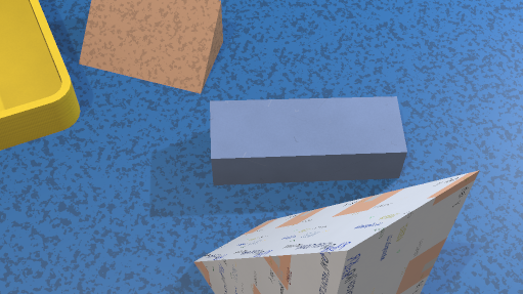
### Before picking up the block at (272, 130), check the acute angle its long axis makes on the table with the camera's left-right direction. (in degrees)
3

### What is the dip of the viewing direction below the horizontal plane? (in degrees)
55

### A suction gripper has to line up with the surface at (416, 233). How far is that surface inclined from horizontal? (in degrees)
90

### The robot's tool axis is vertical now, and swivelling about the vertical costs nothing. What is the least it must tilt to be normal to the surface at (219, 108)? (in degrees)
0

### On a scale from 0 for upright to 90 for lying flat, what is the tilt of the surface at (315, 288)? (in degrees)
0

